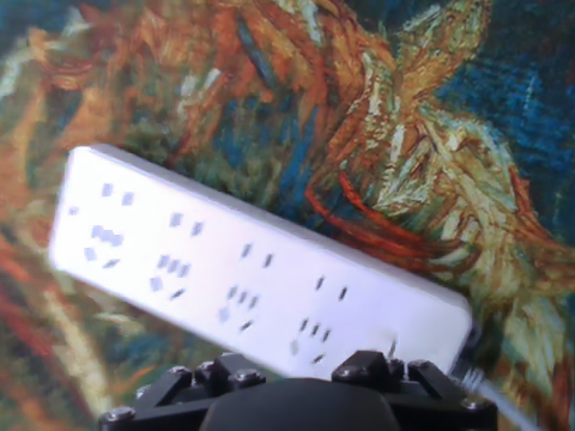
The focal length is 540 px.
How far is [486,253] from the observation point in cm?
26.6

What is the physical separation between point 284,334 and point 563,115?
20.0cm

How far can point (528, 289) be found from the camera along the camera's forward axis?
0.864ft

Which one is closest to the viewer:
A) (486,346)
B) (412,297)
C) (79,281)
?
(412,297)

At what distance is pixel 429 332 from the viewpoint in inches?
10.12

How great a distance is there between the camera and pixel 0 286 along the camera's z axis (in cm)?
39.1

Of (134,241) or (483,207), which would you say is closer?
(483,207)

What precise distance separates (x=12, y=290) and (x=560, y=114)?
421mm

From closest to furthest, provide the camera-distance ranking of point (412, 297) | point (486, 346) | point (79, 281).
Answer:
point (412, 297) < point (486, 346) < point (79, 281)

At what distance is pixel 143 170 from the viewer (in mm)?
291

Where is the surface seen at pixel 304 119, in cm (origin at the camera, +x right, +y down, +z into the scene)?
(0.9, -6.2, 28.4)

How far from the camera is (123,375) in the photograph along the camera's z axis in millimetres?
371

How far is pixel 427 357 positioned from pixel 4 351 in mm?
358

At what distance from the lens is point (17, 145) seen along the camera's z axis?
357 millimetres

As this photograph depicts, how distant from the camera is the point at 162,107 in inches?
12.33

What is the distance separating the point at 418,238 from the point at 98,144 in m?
0.224

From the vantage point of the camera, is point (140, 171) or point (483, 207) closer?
point (483, 207)

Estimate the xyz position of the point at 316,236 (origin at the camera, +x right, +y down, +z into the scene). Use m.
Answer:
(0.016, 0.011, 0.279)

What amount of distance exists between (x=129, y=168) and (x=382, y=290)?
17.3 cm

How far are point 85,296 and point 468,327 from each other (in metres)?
0.283

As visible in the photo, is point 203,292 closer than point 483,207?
No

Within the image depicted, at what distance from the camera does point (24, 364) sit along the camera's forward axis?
401mm

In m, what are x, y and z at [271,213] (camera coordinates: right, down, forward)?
(-0.013, -0.003, 0.303)
